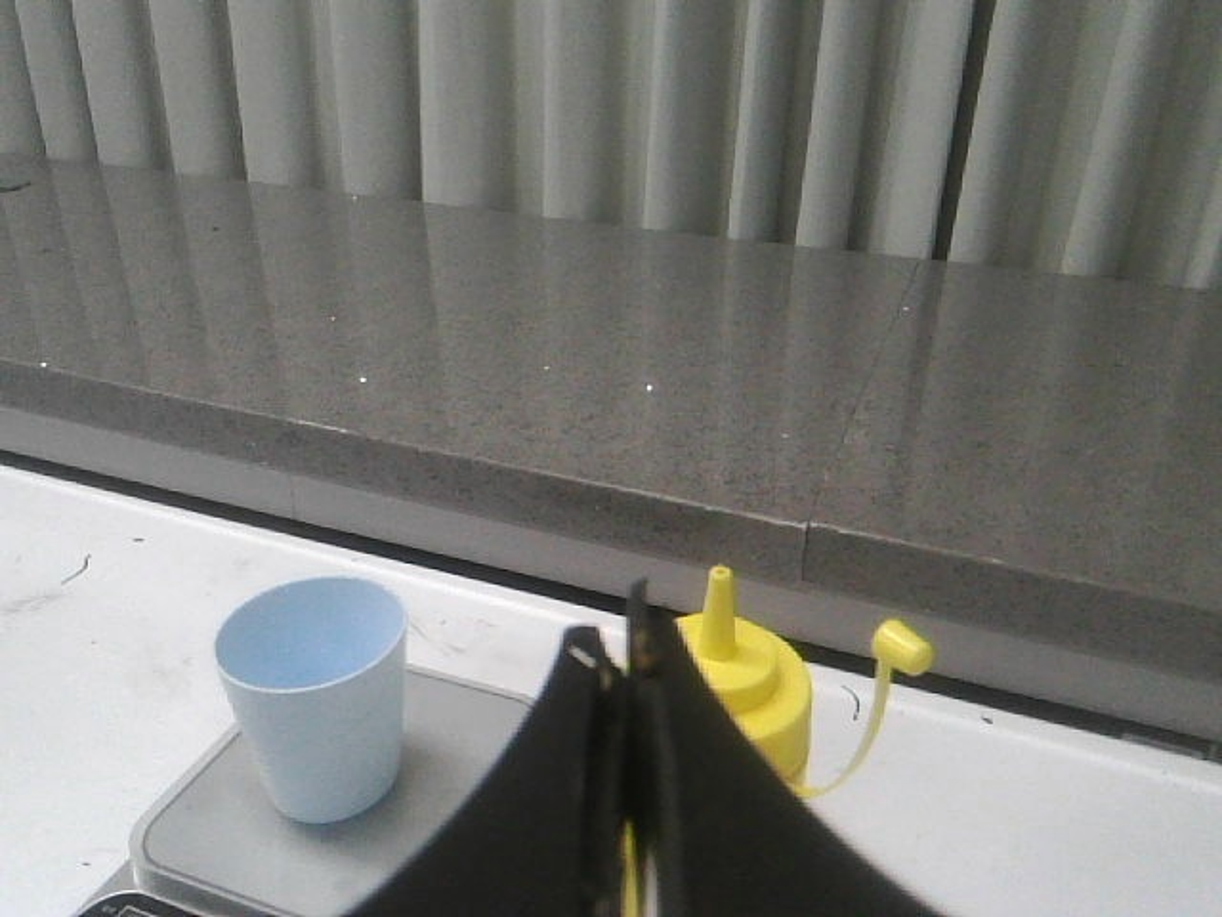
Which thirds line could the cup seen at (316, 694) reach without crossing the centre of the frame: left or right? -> left
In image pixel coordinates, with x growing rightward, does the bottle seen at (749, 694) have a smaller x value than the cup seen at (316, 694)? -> no
